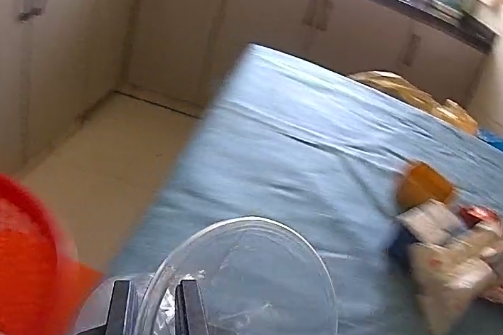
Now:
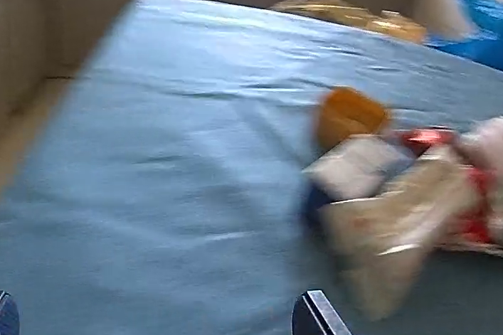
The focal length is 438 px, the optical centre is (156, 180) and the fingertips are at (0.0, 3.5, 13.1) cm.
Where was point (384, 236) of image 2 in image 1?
[448, 275]
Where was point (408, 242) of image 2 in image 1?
[463, 282]
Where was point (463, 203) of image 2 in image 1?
[502, 265]
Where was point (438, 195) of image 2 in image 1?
[485, 255]
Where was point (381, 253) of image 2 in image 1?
[446, 285]
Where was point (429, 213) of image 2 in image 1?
[479, 266]
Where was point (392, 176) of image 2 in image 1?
[455, 235]
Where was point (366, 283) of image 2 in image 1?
[433, 307]
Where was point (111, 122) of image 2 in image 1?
[243, 149]
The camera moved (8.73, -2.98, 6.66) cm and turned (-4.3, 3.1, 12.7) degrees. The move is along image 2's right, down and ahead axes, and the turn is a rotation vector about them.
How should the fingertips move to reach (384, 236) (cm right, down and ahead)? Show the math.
Match in image 1: (448, 275)
Lens distortion: large, but it mostly cancels out here
Without the rotation = (448, 275) rotated by (4.3, -3.1, -12.7) degrees = (422, 178)
Shift in y = 178 - 236 = -58 px
Pixels from centre = 178 - 180 = -2 px
Depth = (focal length * move down - pixels from centre * move ahead) / shift = (438 * (-2.98) - (-2) * 6.66) / (-58) = (-1305.24 - (-13.32)) / (-58) = -1291.92 / (-58) = 22.3 cm
Right of the camera: about 12.9 cm
Down from the camera: about 3.2 cm
Offset = (right, down, depth) - fingertips = (12.9, 3.2, 22.3) - (0.0, 3.5, 13.1) = (12.9, -0.3, 9.2) cm
Between the fingers? no
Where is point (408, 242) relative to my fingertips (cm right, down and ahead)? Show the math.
Match in image 1: (463, 282)
Lens distortion: large, but it mostly cancels out here
Without the rotation = (463, 282) rotated by (4.3, -3.1, -12.7) degrees = (437, 181)
Shift in y = 181 - 242 = -61 px
Pixels from centre = 181 - 180 = 1 px
Depth = (focal length * move down - pixels from centre * move ahead) / shift = (438 * (-2.98) - 1 * 6.66) / (-61) = (-1305.24 - 6.66) / (-61) = -1311.9 / (-61) = 21.5 cm
Right of the camera: about 14.1 cm
Down from the camera: about 3.5 cm
Offset = (right, down, depth) - fingertips = (14.1, 3.5, 21.5) - (0.0, 3.5, 13.1) = (14.1, 0.0, 8.4) cm
Between the fingers? no
